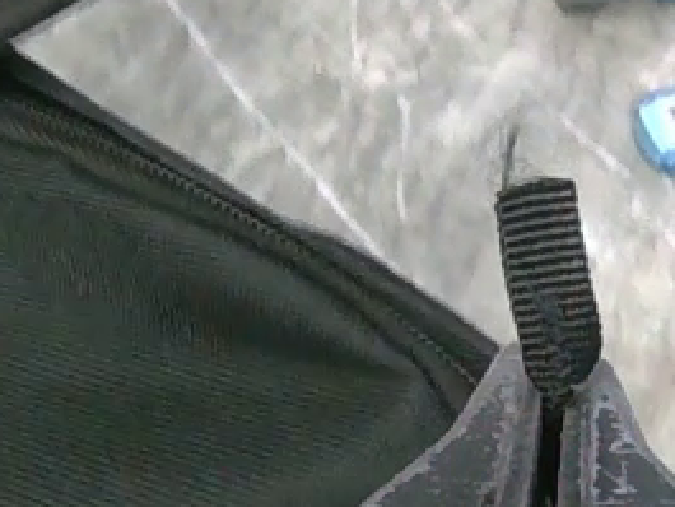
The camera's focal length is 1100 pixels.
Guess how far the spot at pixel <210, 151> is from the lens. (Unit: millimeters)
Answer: I'd estimate 341 mm.
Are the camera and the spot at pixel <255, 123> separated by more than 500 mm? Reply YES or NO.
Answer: NO
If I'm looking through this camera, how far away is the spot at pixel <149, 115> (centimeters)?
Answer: Around 35.0 cm.
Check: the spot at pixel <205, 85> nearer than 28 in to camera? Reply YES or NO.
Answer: YES
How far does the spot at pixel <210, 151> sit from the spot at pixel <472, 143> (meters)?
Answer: About 0.077 m.
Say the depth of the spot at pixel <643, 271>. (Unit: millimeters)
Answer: The spot at pixel <643, 271> sits about 315 mm away.
